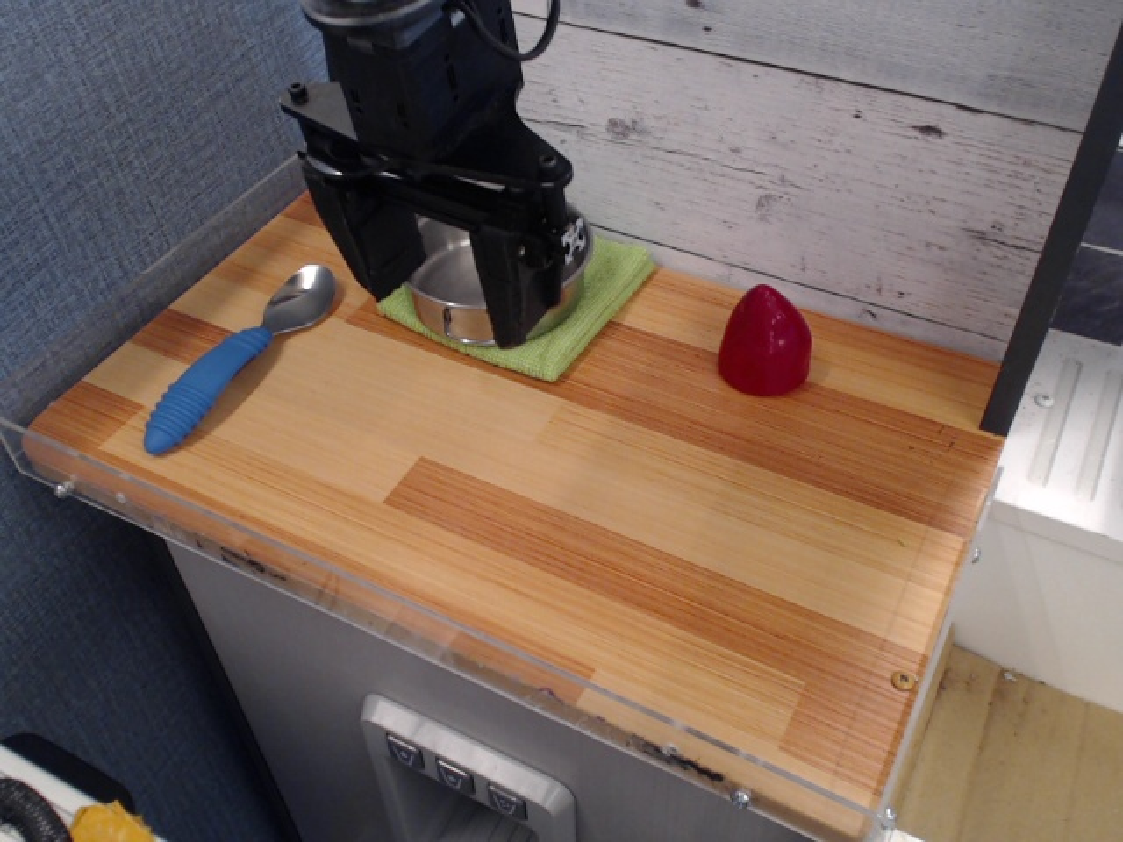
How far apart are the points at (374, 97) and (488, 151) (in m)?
0.03
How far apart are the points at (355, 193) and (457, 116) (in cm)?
4.9
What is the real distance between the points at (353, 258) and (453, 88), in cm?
7.8
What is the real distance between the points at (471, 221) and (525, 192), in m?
0.02
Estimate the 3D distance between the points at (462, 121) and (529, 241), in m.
0.04
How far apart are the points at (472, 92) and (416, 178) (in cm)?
3.5
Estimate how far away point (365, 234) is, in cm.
33.7
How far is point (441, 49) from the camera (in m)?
0.28
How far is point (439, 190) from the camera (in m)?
0.31
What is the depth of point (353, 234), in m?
0.33
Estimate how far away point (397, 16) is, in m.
0.26
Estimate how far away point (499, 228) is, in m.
0.29
